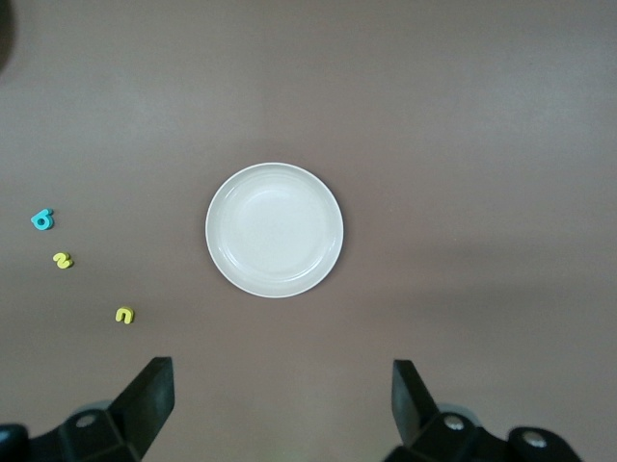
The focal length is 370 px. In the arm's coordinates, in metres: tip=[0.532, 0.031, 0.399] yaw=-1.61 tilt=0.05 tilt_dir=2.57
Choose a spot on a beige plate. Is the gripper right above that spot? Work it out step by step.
Beige plate: pixel (275, 229)
Spot straight below the gripper: (307, 231)
Offset right in the picture ≈ -0.047 m
Offset up in the picture ≈ 0.003 m
Picture right, in the arm's axes = (cos(yaw), sin(yaw)) = (cos(-1.61), sin(-1.61)) = (-0.039, -0.999)
Picture up, in the arm's axes = (-sin(yaw), cos(yaw)) = (0.999, -0.039)
Move = offset right · picture right + offset up · picture up = -0.047 · (-0.039, -0.999) + 0.003 · (0.999, -0.039) = (0.005, 0.047) m
Goal = tip + move = (0.532, 0.031) + (0.005, 0.047) = (0.537, 0.078) m
Length of the move = √(0.005² + 0.047²) = 0.047 m
Lined up (within 0.02 m)? 0.047 ≥ 0.02, so no
